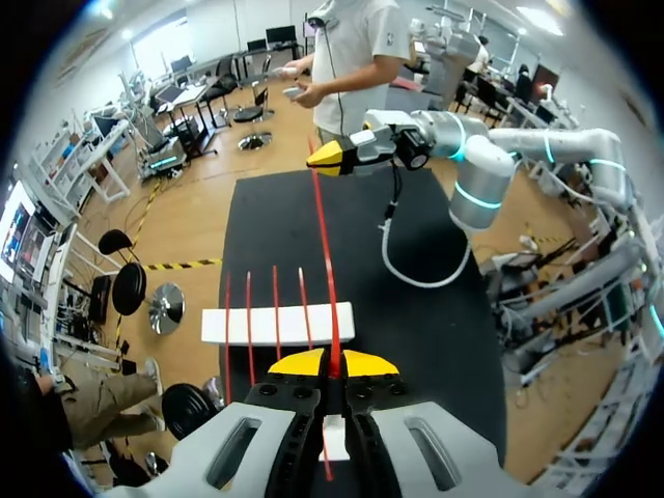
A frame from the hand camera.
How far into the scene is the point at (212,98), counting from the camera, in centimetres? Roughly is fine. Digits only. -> 185
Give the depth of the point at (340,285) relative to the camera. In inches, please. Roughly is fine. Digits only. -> 20
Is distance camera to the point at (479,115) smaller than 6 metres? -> Yes.
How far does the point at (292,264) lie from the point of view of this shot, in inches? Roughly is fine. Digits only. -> 20
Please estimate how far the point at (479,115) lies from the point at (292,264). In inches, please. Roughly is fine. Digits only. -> 167
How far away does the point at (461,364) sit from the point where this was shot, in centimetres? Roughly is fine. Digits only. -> 41
